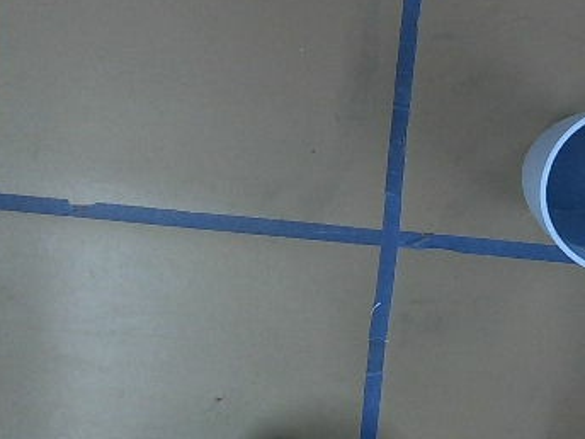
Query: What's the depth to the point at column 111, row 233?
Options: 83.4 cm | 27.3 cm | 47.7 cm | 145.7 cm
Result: 47.7 cm
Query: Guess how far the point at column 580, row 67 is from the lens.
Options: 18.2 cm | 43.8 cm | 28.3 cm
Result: 43.8 cm
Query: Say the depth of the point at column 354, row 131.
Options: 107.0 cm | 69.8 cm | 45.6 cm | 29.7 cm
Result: 45.6 cm
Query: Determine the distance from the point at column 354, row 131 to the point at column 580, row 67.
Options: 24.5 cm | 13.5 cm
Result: 13.5 cm
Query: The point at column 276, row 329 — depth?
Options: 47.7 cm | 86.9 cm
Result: 47.7 cm
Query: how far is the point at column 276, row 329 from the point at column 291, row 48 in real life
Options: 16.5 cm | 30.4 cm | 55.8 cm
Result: 16.5 cm
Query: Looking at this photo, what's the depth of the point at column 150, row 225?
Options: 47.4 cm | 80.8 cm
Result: 47.4 cm
